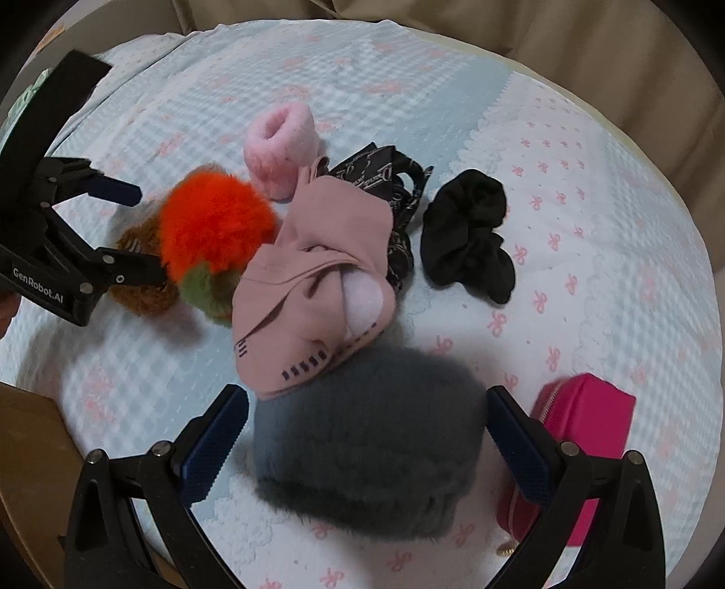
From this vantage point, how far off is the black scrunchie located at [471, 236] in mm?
145
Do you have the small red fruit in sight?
nope
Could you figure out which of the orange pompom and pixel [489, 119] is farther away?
pixel [489, 119]
